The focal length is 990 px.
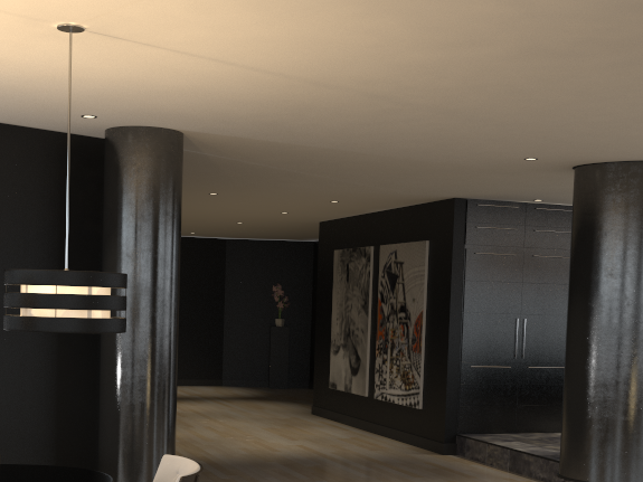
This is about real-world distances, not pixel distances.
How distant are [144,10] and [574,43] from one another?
1870mm

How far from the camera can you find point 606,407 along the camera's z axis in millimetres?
7874

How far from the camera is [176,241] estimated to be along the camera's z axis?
22.5 ft

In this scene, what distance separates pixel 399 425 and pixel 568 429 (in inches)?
143

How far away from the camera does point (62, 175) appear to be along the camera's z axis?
7000 millimetres

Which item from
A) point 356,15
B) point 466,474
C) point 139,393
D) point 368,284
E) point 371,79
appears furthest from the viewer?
point 368,284

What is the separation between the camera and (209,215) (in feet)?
44.3

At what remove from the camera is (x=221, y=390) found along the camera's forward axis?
17.2 metres

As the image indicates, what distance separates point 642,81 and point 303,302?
13358 millimetres

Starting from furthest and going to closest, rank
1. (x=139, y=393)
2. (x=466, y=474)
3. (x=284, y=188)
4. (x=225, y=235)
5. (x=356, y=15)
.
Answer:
(x=225, y=235) → (x=284, y=188) → (x=466, y=474) → (x=139, y=393) → (x=356, y=15)

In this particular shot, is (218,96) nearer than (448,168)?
Yes

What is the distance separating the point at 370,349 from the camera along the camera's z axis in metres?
12.3

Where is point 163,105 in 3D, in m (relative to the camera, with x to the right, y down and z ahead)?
(-0.95, -0.81, 6.04)

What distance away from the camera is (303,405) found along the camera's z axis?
598 inches

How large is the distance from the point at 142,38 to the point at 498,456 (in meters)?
6.63

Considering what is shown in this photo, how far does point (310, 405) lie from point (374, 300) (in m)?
3.48

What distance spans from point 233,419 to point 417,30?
30.4 feet

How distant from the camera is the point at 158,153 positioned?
6.77m

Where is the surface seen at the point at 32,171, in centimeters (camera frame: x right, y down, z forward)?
(-201, -49, 684)

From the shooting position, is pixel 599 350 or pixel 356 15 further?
pixel 599 350

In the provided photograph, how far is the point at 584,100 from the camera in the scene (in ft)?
18.9

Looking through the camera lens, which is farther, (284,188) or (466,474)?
(284,188)

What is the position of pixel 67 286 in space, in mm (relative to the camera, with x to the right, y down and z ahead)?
(-1069, 188, 4101)
